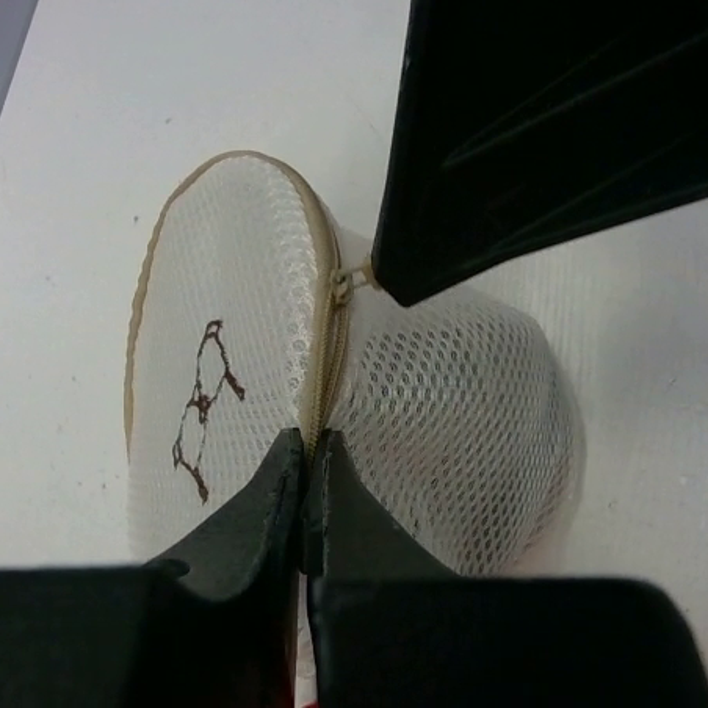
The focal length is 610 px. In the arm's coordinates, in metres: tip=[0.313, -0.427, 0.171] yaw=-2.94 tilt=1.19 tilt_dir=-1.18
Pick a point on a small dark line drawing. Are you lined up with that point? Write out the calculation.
Small dark line drawing: pixel (199, 403)
Where the gripper would land if lowered vertically: (482, 480)
Error right in the image ~ -0.059 m
Error up in the image ~ 0.018 m
Image right, in the arm's axes = (cos(yaw), sin(yaw)) = (cos(-2.94), sin(-2.94)) = (-0.980, -0.200)
Image up, in the arm's axes = (-sin(yaw), cos(yaw)) = (0.200, -0.980)
Move = error right * image right + error up * image up = -0.059 * (-0.980, -0.200) + 0.018 * (0.200, -0.980) = (0.061, -0.006) m
Goal = tip + move = (0.313, -0.427) + (0.061, -0.006) = (0.374, -0.433) m
Distance to move = sqrt(0.061**2 + (-0.006)**2) = 0.061 m
Lined up (within 0.02 m)? 0.061 >= 0.02, so no
